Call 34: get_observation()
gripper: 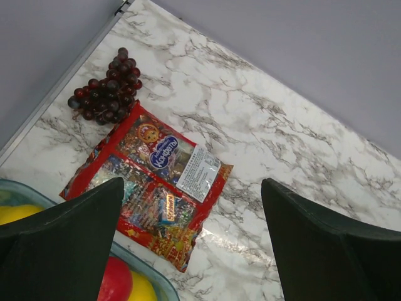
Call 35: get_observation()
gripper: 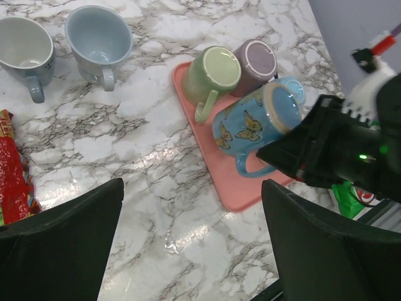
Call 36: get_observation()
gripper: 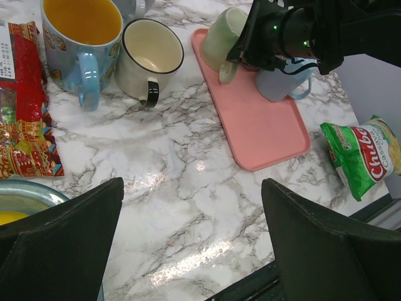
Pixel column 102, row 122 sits 36.2 centimetres from the camera.
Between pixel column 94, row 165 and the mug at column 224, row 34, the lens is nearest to pixel column 94, row 165.
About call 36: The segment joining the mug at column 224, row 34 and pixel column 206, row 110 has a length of 13.5 centimetres.
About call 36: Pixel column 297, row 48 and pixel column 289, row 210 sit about 25.1 centimetres from each other.
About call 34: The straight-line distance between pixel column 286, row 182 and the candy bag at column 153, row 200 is 30.2 centimetres.
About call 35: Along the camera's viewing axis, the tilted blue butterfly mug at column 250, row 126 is 33.9 centimetres out.
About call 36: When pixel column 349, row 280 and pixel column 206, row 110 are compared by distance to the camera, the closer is pixel column 349, row 280.
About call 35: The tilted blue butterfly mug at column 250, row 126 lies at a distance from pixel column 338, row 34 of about 55.7 centimetres.
